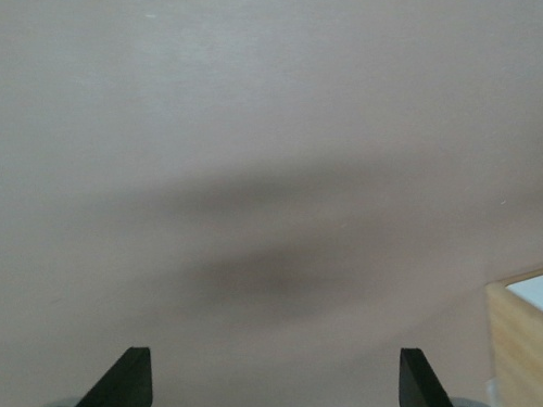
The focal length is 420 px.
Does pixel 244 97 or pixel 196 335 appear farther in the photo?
pixel 196 335

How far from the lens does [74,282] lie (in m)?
0.34

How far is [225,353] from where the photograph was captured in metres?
0.37

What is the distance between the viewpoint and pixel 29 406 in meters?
0.36

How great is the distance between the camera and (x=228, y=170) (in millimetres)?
333

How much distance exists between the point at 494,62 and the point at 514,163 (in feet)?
0.29

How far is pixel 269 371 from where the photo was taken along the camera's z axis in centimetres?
37.4

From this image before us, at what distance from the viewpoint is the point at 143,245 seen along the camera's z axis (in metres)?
0.34

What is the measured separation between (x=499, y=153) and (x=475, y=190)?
0.04 m

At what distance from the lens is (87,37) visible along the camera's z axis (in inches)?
11.97

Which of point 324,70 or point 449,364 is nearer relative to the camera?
point 324,70

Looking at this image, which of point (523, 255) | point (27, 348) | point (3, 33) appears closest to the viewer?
point (3, 33)

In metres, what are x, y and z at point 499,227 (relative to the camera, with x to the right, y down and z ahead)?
(0.205, 0.022, 0.364)

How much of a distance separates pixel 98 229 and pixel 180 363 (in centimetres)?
13.2

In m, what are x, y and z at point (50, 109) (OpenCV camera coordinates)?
(-0.158, -0.068, 0.313)

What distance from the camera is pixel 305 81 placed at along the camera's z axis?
32.4 centimetres

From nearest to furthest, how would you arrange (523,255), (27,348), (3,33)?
(3,33)
(27,348)
(523,255)

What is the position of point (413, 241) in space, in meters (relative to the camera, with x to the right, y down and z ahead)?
(0.124, 0.033, 0.360)

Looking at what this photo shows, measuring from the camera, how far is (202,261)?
1.138ft

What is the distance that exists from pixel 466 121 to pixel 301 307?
21.2 cm

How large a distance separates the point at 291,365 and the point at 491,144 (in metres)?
0.26

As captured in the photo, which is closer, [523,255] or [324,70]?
[324,70]

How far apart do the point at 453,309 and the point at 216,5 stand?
1.073 ft
